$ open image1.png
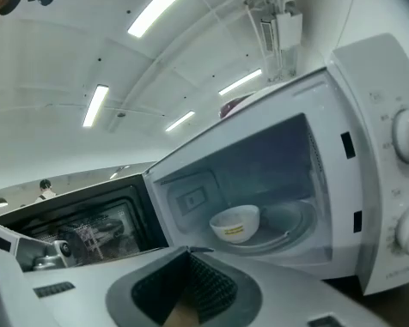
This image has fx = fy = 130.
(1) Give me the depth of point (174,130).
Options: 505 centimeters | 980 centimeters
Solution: 505 centimeters
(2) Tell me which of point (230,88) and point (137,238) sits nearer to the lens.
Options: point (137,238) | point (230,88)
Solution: point (137,238)
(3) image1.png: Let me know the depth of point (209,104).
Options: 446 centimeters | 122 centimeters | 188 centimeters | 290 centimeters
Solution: 446 centimeters
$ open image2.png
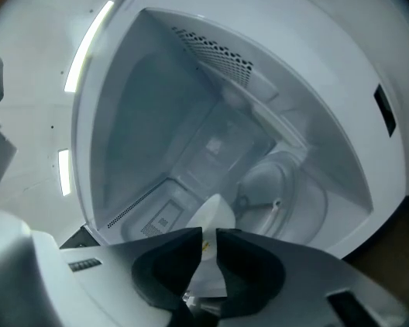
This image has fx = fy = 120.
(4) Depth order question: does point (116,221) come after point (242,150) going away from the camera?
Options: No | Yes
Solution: No
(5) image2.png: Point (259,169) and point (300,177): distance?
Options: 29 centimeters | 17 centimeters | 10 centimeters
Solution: 10 centimeters
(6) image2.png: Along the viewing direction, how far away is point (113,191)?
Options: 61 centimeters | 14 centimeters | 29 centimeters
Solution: 14 centimeters
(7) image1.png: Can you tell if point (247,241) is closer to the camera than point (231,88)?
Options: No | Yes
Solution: Yes
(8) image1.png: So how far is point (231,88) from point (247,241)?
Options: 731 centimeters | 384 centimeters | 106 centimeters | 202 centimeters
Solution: 384 centimeters
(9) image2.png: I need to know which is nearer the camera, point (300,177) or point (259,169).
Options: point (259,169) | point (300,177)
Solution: point (300,177)
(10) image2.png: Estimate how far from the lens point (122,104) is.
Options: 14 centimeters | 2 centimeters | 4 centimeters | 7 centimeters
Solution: 7 centimeters
